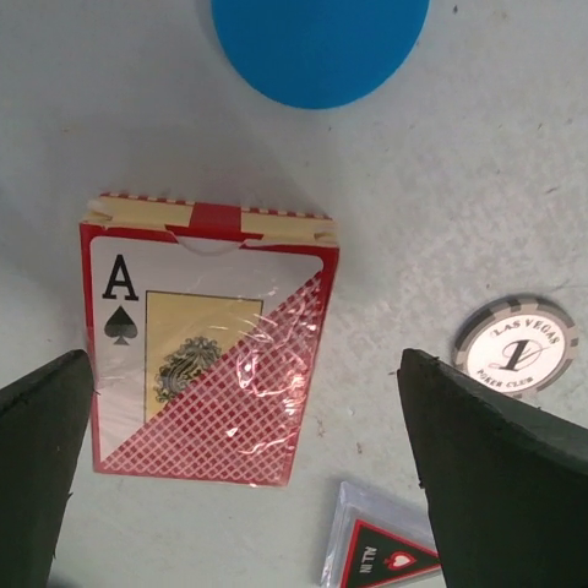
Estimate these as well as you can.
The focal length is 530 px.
Operator: Give the lateral move that would center the gripper on the black triangular marker. Round it.
Robot: Approximately 6 cm right.
Operator: How far off is the blue disc from whoever took this picture? Round it.
Robot: Around 12 cm.
Operator: From the wrist camera view, is the blue disc on the gripper's left side? Return a boolean.
Robot: False
